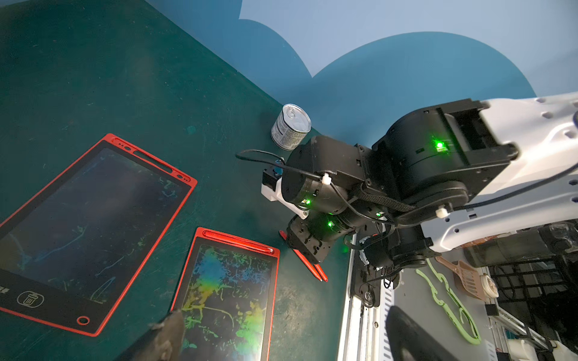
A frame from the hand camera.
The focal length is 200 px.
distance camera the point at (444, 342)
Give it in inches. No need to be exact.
18
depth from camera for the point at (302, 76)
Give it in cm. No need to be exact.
51
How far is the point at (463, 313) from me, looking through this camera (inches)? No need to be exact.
21
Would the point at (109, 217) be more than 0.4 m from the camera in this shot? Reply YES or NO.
NO
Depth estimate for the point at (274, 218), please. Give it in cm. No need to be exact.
38
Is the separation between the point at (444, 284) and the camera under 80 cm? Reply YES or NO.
YES
